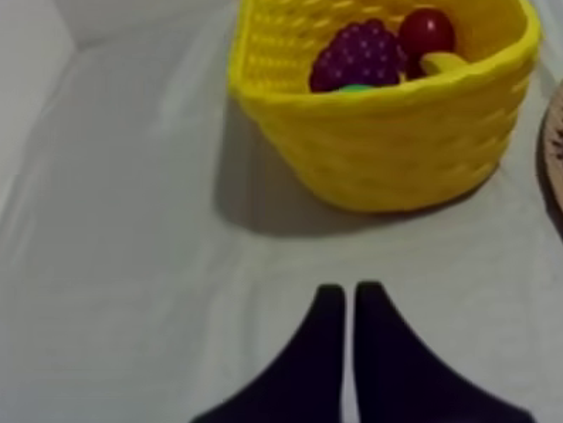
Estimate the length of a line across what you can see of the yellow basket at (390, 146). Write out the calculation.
Actual span ≈ 17.5 cm
Edges: (230, 70), (531, 70)
Span in pixels = 531 − 230 = 301 px
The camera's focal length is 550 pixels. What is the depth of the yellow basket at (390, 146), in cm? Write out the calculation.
Depth = focal length × actual span / span in pixels = 550 × 17.5 / 301 = 32.0 cm
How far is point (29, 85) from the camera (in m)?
0.54
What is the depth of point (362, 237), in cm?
34.5
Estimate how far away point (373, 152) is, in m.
0.30
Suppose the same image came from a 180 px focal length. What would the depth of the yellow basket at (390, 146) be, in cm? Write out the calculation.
Depth = focal length × actual span / span in pixels = 180 × 17.5 / 301 = 10.5 cm
